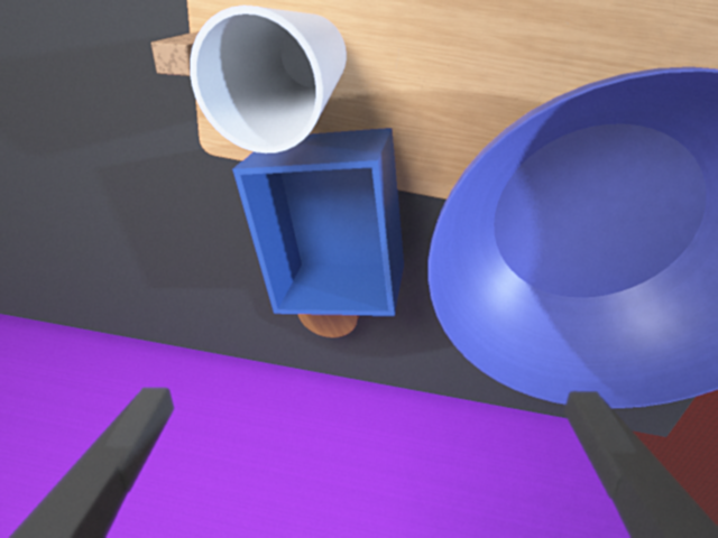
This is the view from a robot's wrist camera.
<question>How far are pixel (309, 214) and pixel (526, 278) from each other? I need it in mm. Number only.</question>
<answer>183</answer>
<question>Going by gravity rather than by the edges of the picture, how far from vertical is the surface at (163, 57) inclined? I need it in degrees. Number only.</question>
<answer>90</answer>
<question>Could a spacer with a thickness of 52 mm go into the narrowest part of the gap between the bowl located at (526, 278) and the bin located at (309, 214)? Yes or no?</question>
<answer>No</answer>
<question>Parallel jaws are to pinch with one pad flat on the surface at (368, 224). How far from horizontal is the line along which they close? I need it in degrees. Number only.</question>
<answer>90</answer>
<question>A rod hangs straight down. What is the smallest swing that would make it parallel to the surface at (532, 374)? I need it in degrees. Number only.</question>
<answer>15</answer>
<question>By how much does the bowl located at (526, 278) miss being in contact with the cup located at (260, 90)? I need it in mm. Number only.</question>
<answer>84</answer>
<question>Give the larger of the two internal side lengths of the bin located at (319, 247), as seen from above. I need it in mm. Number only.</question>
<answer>109</answer>
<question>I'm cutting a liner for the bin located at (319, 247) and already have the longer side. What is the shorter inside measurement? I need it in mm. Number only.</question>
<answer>86</answer>
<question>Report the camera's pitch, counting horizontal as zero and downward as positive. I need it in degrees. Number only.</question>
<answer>55</answer>
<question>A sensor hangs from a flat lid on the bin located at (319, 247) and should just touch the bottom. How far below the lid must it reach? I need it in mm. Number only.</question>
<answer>64</answer>
